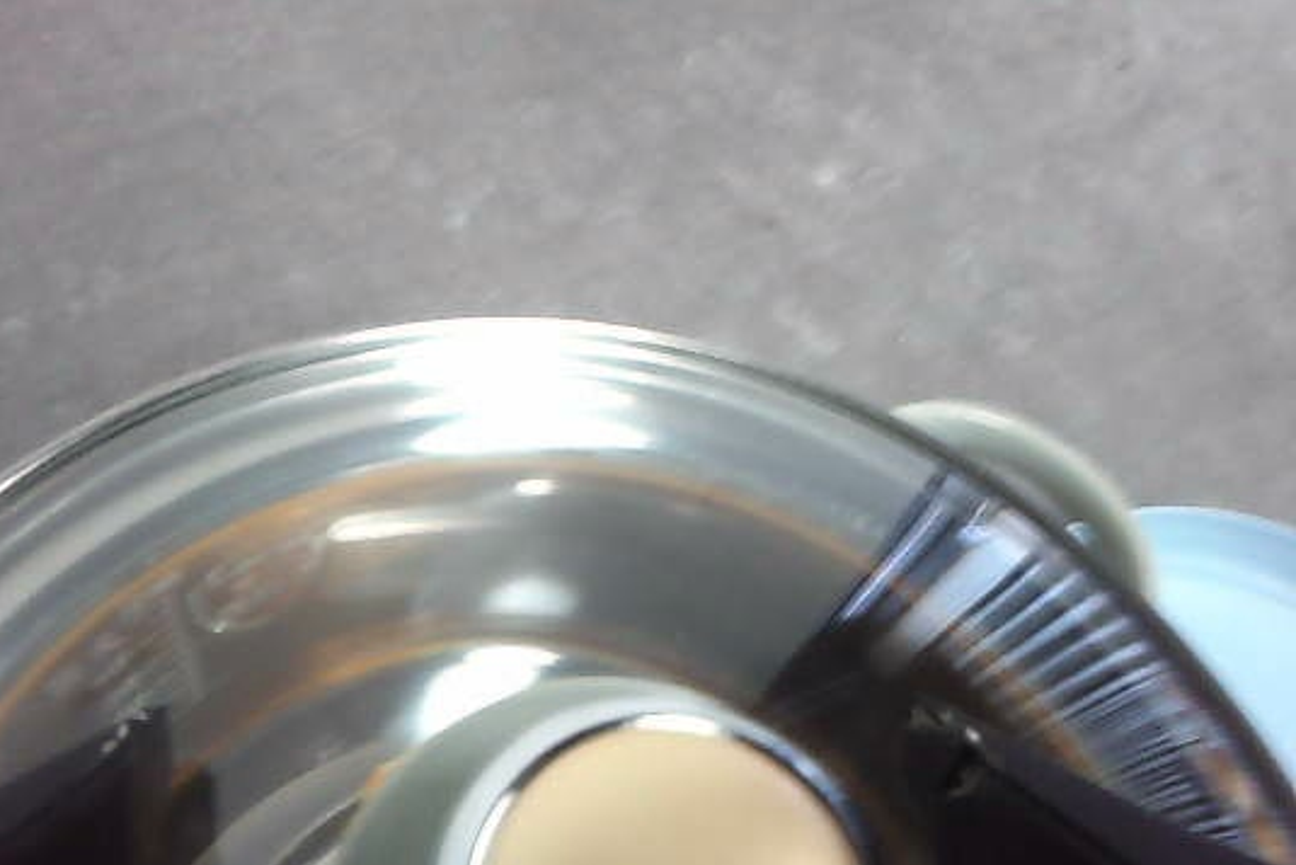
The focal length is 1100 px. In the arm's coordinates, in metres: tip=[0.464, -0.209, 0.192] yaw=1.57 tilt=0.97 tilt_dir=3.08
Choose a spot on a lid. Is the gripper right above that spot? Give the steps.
Lid: pixel (335, 546)
Where the gripper would land: (538, 739)
Error right in the picture: about -0.033 m
Error up in the picture: about 0.056 m
Picture right, in the arm's axes = (cos(yaw), sin(yaw)) = (cos(1.57), sin(1.57)) = (0.001, 1.000)
Picture up, in the arm's axes = (-sin(yaw), cos(yaw)) = (-1.000, 0.001)
Move = error right * picture right + error up * picture up = -0.033 * (0.001, 1.000) + 0.056 * (-1.000, 0.001) = (-0.056, -0.033) m
Target = tip + move = (0.464, -0.209) + (-0.056, -0.033) = (0.408, -0.242) m
Distance to move = sqrt((-0.056)^2 + (-0.033)^2) = 0.065 m
Lined up (within 0.02 m)? 0.065 >= 0.02, so no
